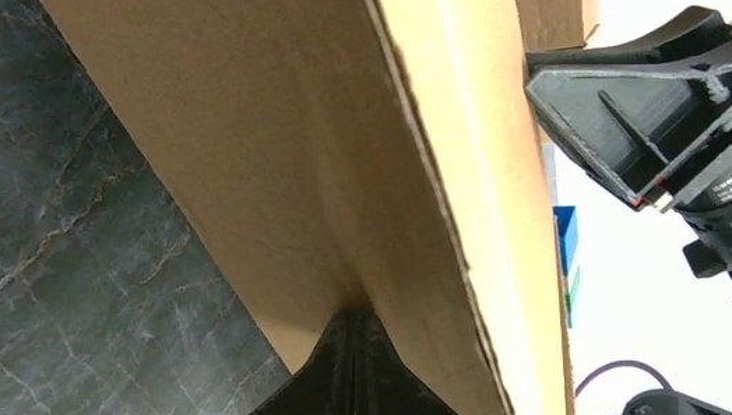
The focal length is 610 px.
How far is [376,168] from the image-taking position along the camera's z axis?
10.5 cm

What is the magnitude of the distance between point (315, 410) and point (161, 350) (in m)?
0.091

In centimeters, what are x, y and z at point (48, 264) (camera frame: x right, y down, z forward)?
(-7.2, 1.3, 13.4)

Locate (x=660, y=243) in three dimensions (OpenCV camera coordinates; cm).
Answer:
(32.5, 4.1, 66.7)

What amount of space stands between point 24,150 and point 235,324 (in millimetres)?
84

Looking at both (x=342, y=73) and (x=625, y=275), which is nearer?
(x=342, y=73)

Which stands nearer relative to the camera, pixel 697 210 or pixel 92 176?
pixel 92 176

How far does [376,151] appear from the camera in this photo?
0.102 m

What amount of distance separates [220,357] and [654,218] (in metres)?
0.601

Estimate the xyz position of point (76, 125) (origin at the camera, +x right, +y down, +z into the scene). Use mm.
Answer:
(-68, -19, 142)

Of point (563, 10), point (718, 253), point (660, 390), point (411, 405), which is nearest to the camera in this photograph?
point (411, 405)

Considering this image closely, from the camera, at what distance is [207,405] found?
6.99 inches

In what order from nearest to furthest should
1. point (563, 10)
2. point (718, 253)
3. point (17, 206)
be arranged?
point (17, 206)
point (718, 253)
point (563, 10)

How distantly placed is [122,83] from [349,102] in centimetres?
4.2

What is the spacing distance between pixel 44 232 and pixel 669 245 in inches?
26.28

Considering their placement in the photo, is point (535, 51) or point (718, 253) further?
point (535, 51)

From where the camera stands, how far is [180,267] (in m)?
0.170

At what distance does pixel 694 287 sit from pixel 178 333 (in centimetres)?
65.0

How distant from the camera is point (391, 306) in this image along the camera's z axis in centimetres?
13.0

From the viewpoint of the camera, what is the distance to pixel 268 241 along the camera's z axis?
12.6 centimetres

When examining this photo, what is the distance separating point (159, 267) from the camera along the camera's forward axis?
0.164 meters

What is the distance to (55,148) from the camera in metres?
0.138

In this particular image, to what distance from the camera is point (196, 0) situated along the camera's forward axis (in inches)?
3.63
